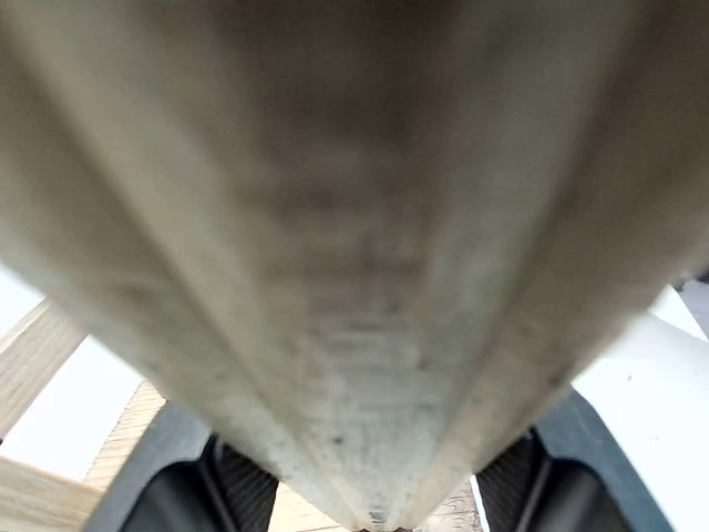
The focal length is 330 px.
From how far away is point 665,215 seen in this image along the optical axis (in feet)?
0.139

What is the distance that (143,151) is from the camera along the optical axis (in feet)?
0.129

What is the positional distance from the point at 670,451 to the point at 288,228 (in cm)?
27.7

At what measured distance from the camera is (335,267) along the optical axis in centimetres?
3.4

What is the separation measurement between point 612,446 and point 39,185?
0.087 meters

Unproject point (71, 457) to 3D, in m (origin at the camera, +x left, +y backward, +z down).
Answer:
(0.210, -0.238, 0.121)

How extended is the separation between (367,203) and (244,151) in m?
0.015

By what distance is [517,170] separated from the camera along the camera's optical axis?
0.135ft

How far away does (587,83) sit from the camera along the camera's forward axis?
3.8 centimetres

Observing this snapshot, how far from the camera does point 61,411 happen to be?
0.270 m

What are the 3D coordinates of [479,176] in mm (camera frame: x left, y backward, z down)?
(-14, -41, -13)

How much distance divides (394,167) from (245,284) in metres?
0.022

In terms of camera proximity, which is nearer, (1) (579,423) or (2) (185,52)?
(2) (185,52)

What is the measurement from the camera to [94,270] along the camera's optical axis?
0.044 metres

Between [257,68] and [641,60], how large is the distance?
0.039 metres

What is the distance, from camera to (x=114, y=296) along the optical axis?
0.148ft

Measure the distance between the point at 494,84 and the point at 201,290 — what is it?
4.0 cm

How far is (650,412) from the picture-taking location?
0.225 metres

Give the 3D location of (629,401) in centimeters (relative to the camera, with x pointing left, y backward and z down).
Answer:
(-18.3, -23.3, 7.9)
